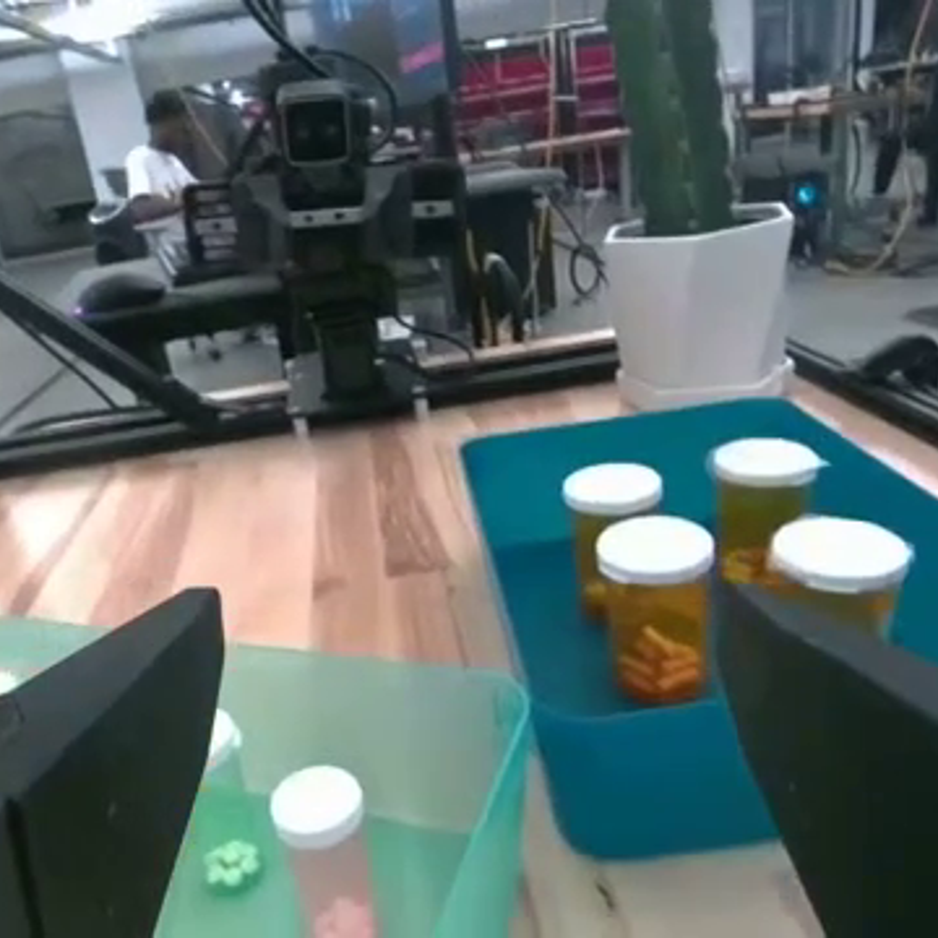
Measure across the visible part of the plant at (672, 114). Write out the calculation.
Actual span ≈ 6.5 cm
Edges: (627, 121), (720, 107)
Span in pixels = √((720 - 627)² + (121 - 107)²) = 94 px
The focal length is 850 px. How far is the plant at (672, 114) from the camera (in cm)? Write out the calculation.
Depth = focal length × actual span / span in pixels = 850 × 6.5 / 94 = 58.8 cm
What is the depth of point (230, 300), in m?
1.276
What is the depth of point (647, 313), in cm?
65.1
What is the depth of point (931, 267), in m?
4.791
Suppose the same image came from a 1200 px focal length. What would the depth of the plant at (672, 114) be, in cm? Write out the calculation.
Depth = focal length × actual span / span in pixels = 1200 × 6.5 / 94 = 83.0 cm
